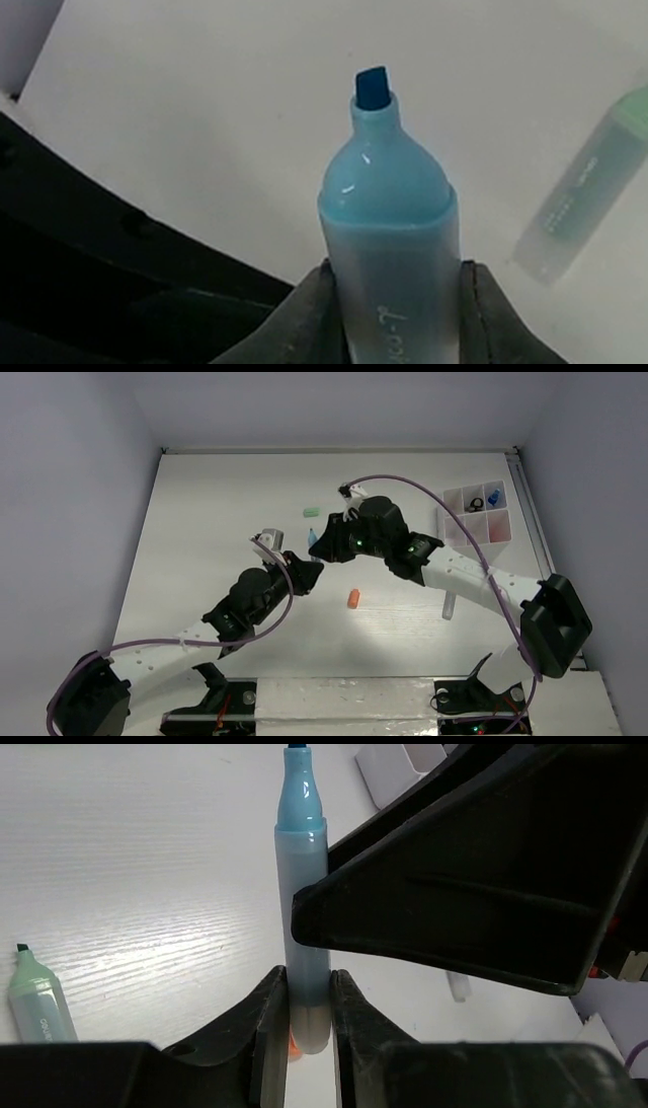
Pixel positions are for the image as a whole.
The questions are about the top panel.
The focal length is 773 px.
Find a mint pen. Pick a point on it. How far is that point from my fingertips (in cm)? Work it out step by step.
Where the fingertips would meet: pixel (403, 282), depth ≈ 14.9 cm
Mint pen: pixel (598, 178), depth ≈ 30.9 cm
Forward = object depth − fingertip depth = 30.9 − 14.9 = 16.0 cm
Right of the fingertips ≈ 7.3 cm
Down from the fingertips ≈ -2.1 cm
Distance = √(forward² + right² + down²) = √(16.0² + 7.3² + (-2.1)²) = 17.7 cm
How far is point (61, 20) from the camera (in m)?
0.59
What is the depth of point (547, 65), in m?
0.34
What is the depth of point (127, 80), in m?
0.53
